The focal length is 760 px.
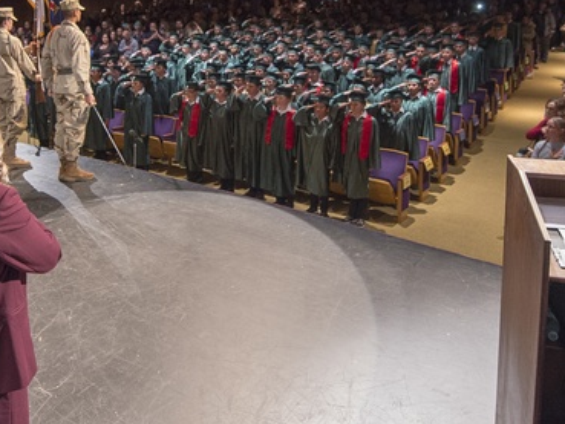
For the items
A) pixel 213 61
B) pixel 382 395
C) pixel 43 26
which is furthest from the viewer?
pixel 213 61

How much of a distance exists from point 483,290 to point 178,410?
1886 mm

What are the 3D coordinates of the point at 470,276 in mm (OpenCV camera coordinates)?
(1000, 332, 4323)

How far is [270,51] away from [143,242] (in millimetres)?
7115

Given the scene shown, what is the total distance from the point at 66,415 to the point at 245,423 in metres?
0.68

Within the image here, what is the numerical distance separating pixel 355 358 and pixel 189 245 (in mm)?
1548

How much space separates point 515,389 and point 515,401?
0.11 feet

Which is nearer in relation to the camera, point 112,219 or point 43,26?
point 112,219

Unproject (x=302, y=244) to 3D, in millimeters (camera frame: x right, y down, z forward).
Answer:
(106, 185, 4739)

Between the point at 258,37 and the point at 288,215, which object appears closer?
the point at 288,215

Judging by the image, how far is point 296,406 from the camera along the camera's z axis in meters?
3.08

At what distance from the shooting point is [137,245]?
15.1 ft

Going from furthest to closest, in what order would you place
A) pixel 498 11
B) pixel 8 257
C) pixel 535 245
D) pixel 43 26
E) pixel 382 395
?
pixel 498 11 > pixel 43 26 > pixel 382 395 > pixel 535 245 > pixel 8 257

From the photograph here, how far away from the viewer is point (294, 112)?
684 cm

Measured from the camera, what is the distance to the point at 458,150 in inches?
362

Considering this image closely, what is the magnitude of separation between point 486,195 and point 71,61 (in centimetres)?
426

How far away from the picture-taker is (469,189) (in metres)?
8.07

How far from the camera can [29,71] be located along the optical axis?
6.08 meters

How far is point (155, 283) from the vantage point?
161 inches

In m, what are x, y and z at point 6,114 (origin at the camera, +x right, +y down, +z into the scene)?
(-2.26, -0.80, 5.97)

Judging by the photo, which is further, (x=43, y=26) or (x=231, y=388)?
(x=43, y=26)

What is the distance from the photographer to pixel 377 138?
662 centimetres

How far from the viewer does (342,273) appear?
4.32 metres
